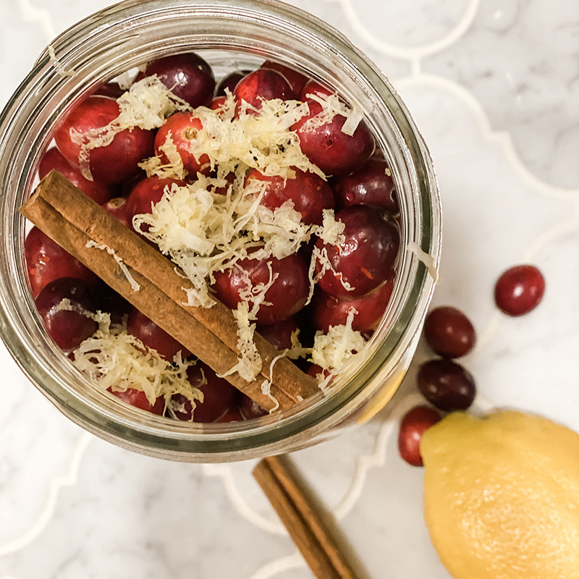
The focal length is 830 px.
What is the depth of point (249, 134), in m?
0.172
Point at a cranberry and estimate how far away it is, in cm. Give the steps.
Location: (108, 155)
Opposite edges: (66, 116), (137, 163)
Size in pixels = √((137 - 66)² + (163 - 116)²) = 85 px
True size ≈ 1.8 cm
Distance from the camera = focal length · true size / size in pixels = 830 · 1.8 / 85 = 17.6 cm
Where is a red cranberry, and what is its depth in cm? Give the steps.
Location: (276, 294)
Opposite edges: (214, 284), (308, 287)
Size in pixels = √((308 - 214)² + (287 - 284)²) = 94 px
True size ≈ 1.9 cm
Distance from the camera = focal length · true size / size in pixels = 830 · 1.9 / 94 = 16.8 cm
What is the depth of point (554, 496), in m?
0.214
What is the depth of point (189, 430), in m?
0.172
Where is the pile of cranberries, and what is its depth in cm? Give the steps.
Location: (305, 192)
Opposite edges: (30, 232), (395, 221)
Size in pixels = √((395 - 30)² + (232 - 221)²) = 365 px
True size ≈ 7.7 cm
Distance from the camera = focal length · true size / size in pixels = 830 · 7.7 / 365 = 17.5 cm
